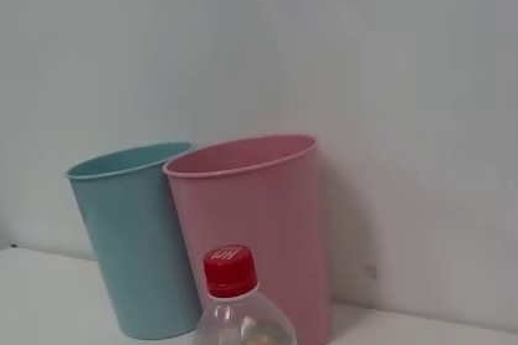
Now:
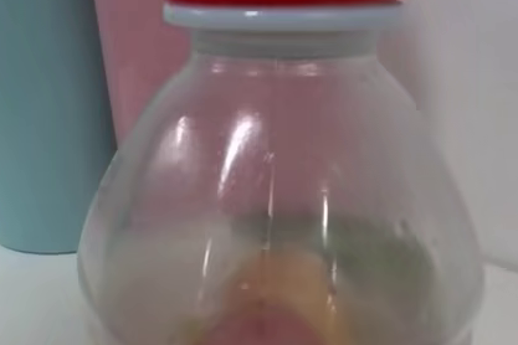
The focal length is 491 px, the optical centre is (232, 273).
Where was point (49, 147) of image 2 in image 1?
[156, 279]
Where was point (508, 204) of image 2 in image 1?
[431, 281]
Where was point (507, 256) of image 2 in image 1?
[440, 312]
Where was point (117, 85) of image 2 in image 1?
[191, 249]
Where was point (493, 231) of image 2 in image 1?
[428, 298]
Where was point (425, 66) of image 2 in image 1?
[365, 207]
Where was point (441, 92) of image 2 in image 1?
[377, 220]
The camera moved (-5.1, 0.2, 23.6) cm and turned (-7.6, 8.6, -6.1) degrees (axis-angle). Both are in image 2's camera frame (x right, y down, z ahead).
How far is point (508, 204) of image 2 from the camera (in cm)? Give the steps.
Same point in image 1: (431, 281)
Lens distortion: small
With the camera's turn undone = (431, 281) rotated by (7.6, -8.6, 6.1) degrees = (352, 233)
Disparity in x = 352 - 508 = -156 px
Pixels from centre = 352 - 232 = 120 px
Depth = (focal length · move right - pixels from centre · move ahead) / disparity = (491 · (-5.1) - 120 · 23.6) / (-156) = (-2504.1 - 2832) / (-156) = -5336.1 / (-156) = 34.2 cm
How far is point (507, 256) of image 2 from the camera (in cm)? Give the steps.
Same point in image 1: (440, 312)
Lens distortion: small
With the camera's turn undone = (440, 312) rotated by (7.6, -8.6, 6.1) degrees = (355, 263)
Disparity in x = 355 - 507 = -152 px
Pixels from centre = 355 - 232 = 123 px
Depth = (focal length · move right - pixels from centre · move ahead) / disparity = (491 · (-5.1) - 123 · 23.6) / (-152) = (-2504.1 - 2902.8) / (-152) = -5406.9 / (-152) = 35.6 cm
